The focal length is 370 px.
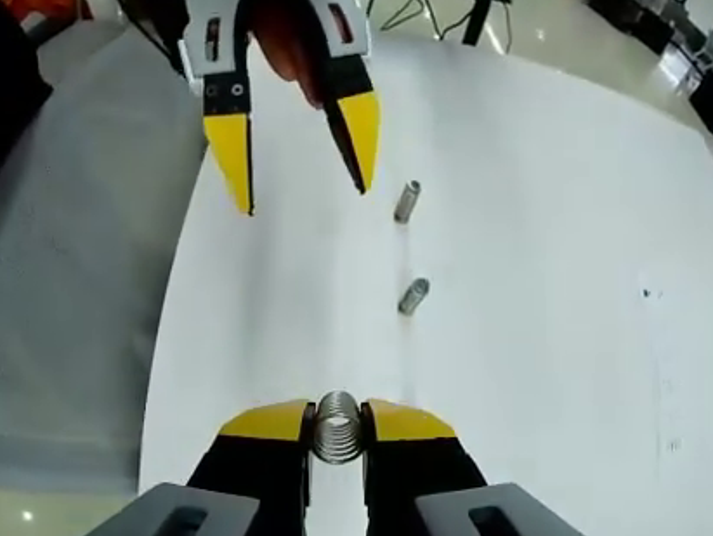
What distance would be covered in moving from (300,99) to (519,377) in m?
0.424

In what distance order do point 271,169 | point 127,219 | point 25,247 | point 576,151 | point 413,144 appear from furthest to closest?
point 576,151 > point 413,144 > point 271,169 > point 127,219 > point 25,247

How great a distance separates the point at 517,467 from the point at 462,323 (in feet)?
0.508

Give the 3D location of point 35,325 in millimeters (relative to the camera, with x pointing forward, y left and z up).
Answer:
(216, 263, -54)

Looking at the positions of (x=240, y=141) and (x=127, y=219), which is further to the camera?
(x=127, y=219)

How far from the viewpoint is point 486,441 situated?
0.969 feet

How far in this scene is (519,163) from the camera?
0.448 metres

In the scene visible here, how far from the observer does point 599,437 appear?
0.991 feet

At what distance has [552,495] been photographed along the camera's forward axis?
0.275 meters

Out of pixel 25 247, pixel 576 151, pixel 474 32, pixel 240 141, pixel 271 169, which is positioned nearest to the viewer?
pixel 240 141

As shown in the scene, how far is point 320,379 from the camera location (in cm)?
30.5

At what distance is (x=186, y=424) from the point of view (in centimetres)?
27.1

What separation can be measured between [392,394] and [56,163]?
0.364 meters

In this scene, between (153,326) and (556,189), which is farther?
(556,189)

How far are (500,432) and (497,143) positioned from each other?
1.195ft

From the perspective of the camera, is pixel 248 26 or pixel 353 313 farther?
pixel 353 313

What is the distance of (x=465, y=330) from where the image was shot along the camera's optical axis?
0.340 meters

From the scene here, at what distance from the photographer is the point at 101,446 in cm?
23.7

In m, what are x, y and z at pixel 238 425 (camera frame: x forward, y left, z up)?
(0.091, 0.031, -0.044)

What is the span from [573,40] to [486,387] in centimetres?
327.2

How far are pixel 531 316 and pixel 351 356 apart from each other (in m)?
0.193

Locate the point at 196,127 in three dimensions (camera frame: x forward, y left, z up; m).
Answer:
(0.392, 0.192, 0.169)

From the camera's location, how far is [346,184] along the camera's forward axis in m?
0.395
